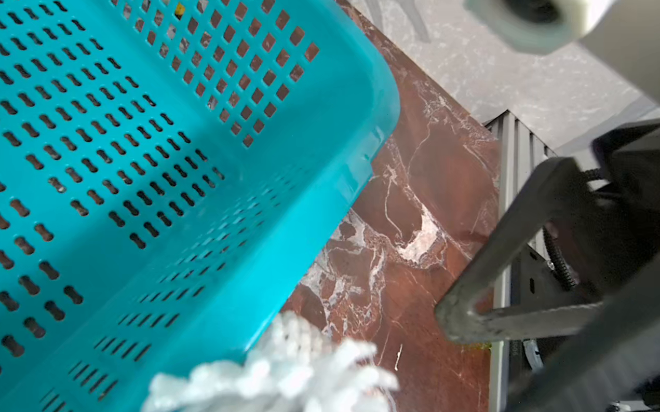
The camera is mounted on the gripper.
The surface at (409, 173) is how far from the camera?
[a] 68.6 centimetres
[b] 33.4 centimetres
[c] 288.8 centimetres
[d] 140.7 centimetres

[b] 33.4 centimetres

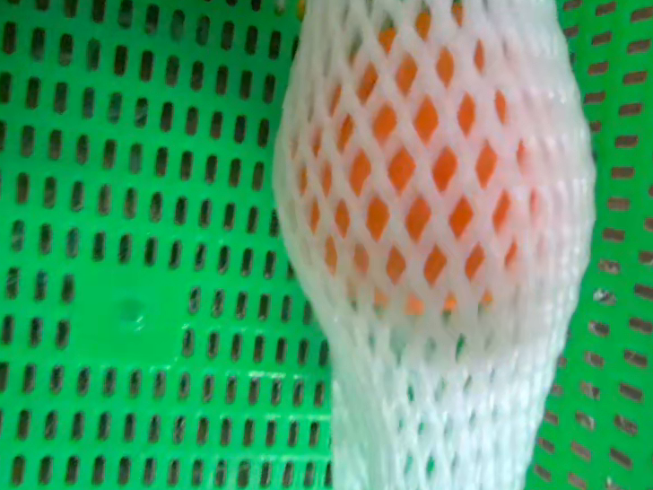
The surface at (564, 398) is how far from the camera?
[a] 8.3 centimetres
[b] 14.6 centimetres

[b] 14.6 centimetres

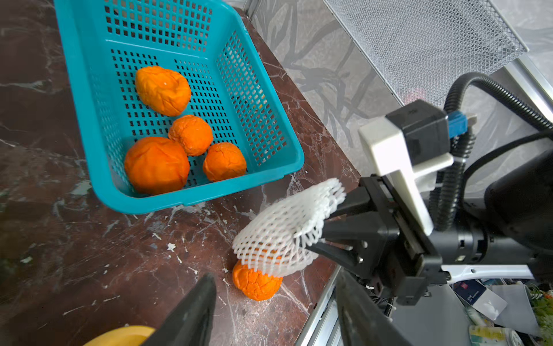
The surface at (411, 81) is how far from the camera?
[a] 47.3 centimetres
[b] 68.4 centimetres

[a] 47.3 centimetres

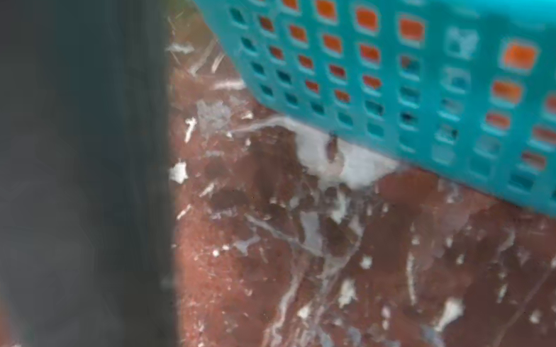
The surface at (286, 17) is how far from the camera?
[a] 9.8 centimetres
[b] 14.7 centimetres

[b] 14.7 centimetres

